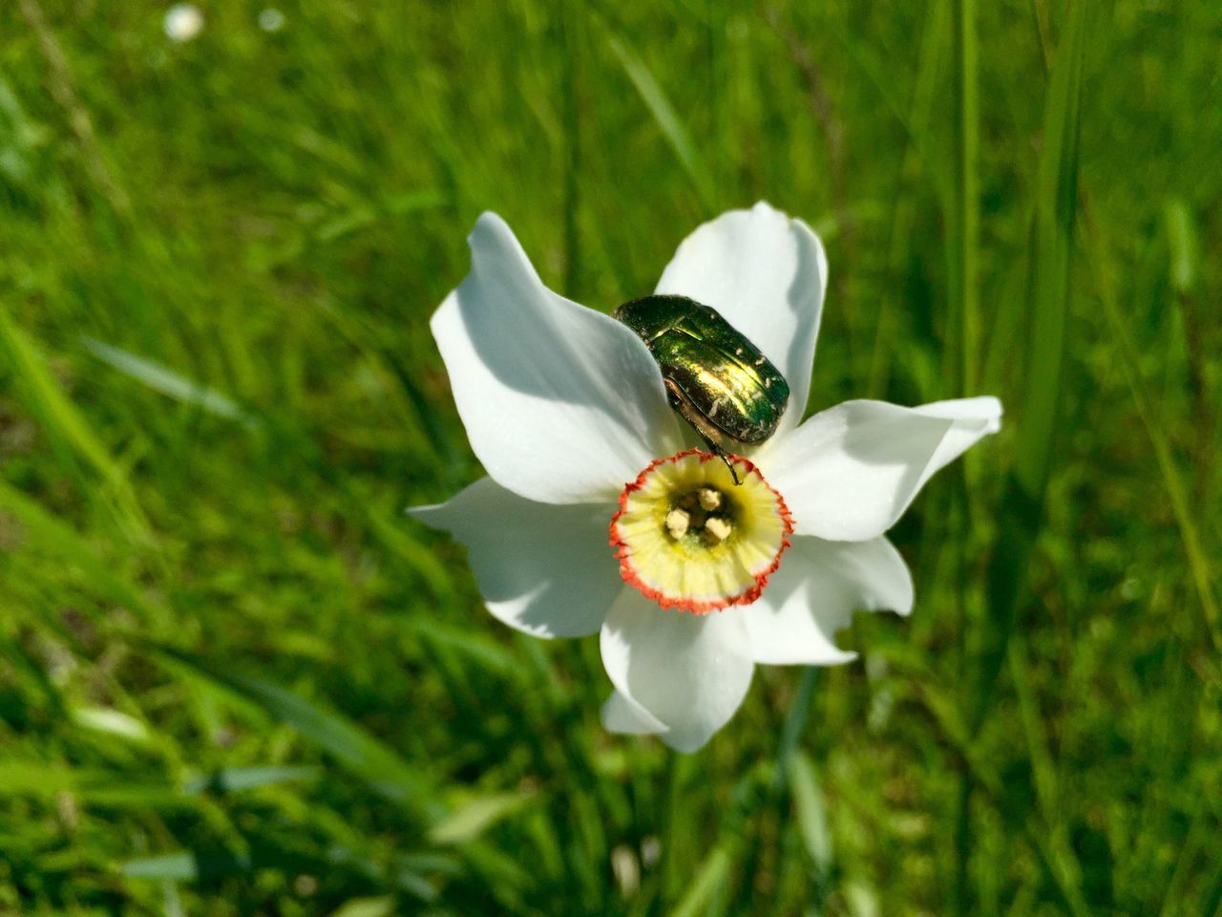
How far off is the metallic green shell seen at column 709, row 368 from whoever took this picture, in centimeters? Around 8.2cm
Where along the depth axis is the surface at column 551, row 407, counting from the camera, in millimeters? Around 90mm
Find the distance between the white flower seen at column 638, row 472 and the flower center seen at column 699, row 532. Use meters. Around 0.010m
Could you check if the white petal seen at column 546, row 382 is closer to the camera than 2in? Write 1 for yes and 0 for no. 0
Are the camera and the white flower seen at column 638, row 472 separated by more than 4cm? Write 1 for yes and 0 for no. 1
